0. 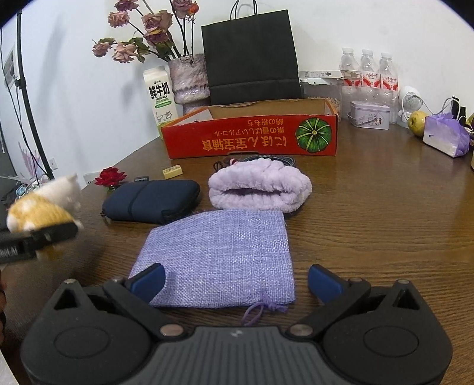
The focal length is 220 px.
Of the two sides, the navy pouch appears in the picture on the left.
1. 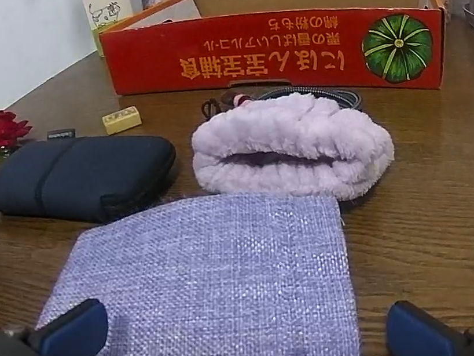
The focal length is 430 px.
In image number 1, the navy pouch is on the left.
